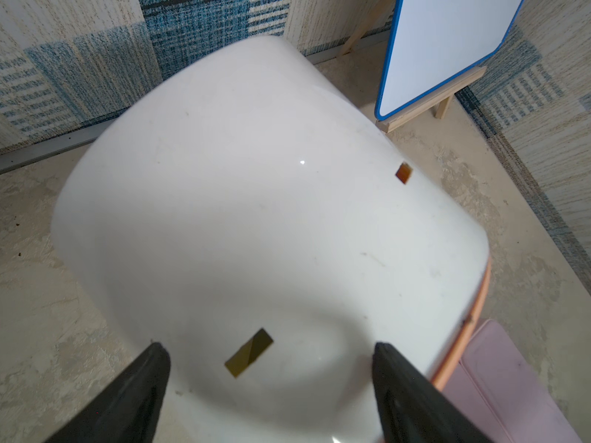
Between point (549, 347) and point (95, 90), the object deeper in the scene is point (549, 347).
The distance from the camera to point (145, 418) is 8cm.
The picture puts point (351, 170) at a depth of 12cm.
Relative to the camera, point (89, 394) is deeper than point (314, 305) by 16cm.
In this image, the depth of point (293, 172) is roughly 12cm.
